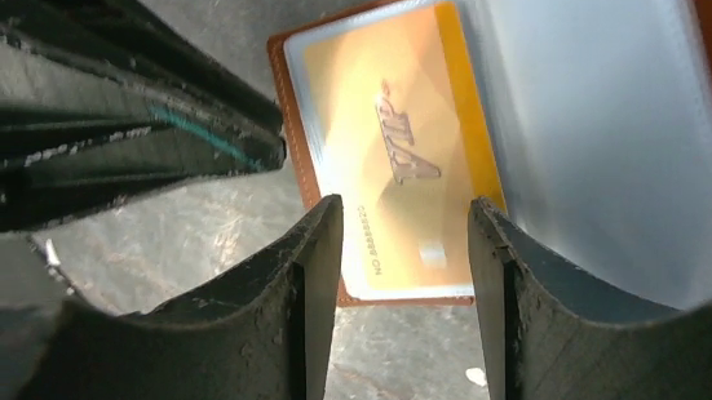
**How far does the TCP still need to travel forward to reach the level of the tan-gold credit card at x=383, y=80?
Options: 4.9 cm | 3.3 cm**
3.3 cm

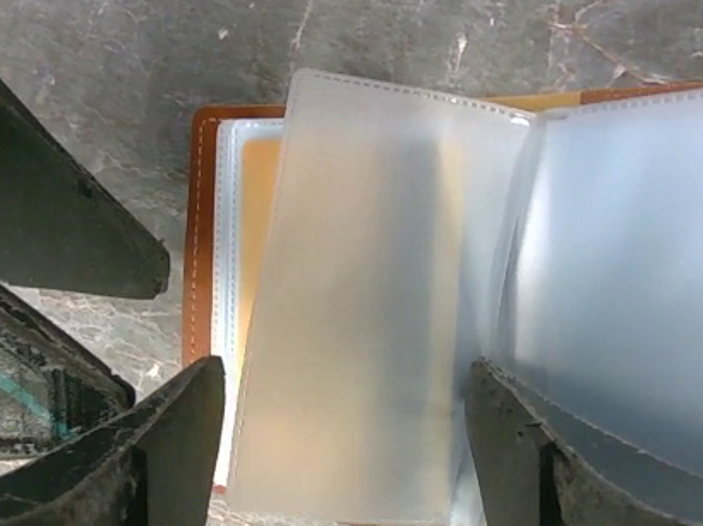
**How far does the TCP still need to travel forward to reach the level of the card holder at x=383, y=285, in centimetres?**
1.3 cm

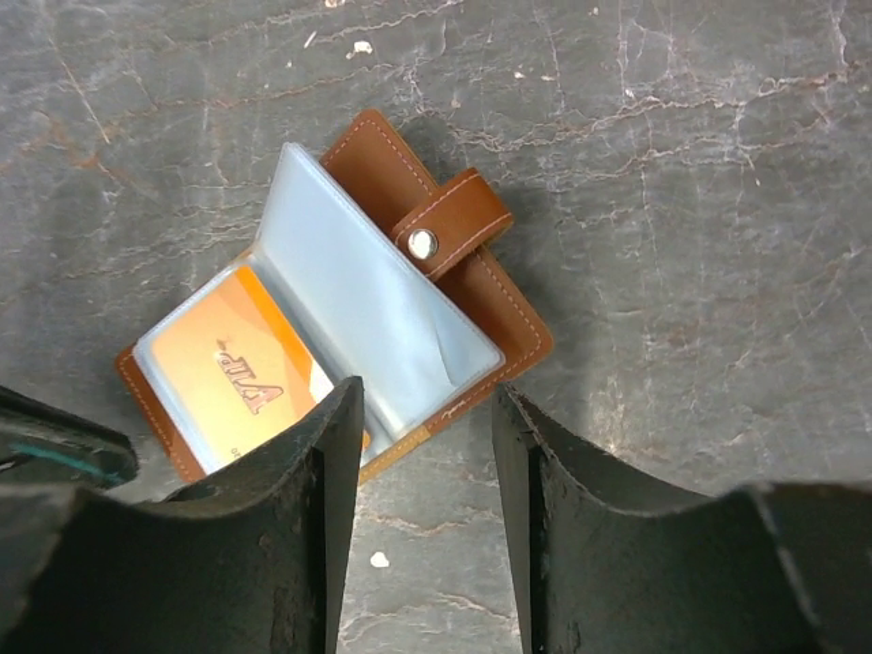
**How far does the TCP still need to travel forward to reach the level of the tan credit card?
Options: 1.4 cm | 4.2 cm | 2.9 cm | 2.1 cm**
4.2 cm

